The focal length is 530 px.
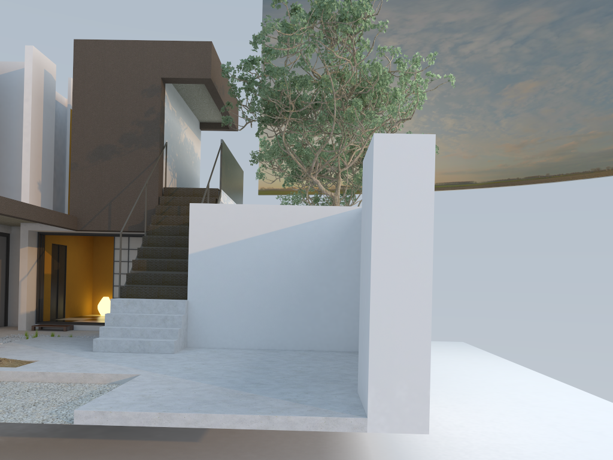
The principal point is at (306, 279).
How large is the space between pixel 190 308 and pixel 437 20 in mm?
17902

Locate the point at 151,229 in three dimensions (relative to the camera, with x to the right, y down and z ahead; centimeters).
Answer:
(-284, -92, 967)

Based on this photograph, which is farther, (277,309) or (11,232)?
(11,232)

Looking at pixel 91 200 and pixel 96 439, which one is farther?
pixel 91 200

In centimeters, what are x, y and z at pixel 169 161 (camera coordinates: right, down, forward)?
(-288, -249, 1110)

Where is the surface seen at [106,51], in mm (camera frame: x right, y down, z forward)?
(-3935, -4495, 10417)

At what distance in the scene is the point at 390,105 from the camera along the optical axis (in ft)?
32.6

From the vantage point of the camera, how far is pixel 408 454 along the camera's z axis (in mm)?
5645

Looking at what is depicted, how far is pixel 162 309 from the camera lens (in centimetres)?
808

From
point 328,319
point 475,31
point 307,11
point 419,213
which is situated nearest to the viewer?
point 419,213

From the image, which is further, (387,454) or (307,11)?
(307,11)

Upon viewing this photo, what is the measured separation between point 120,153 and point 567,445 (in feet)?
29.8

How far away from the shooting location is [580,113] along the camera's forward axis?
17949 mm

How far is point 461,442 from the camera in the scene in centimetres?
610

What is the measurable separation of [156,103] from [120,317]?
474 cm

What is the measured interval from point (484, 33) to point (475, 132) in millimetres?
3721

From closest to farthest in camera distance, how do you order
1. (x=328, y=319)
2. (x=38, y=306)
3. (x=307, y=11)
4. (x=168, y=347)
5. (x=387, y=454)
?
(x=387, y=454)
(x=168, y=347)
(x=328, y=319)
(x=38, y=306)
(x=307, y=11)

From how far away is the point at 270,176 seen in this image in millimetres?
22663

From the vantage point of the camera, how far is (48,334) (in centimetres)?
1011

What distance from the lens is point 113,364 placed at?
6.44 m

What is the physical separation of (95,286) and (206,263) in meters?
6.96

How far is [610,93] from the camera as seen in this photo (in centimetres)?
1729

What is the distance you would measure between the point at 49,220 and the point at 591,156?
16.7 m
